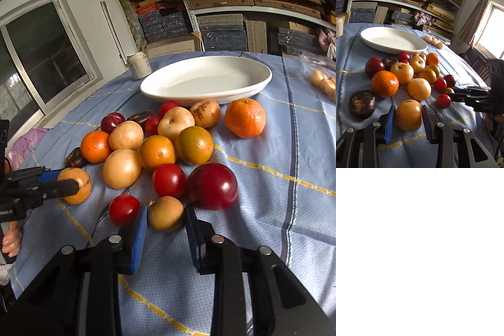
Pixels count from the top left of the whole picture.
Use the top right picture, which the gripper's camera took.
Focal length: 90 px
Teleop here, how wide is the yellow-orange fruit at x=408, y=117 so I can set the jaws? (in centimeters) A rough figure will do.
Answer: 3 cm
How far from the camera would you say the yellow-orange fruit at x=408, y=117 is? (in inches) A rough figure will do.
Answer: 4 in
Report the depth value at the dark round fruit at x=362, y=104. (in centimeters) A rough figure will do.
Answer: 11 cm
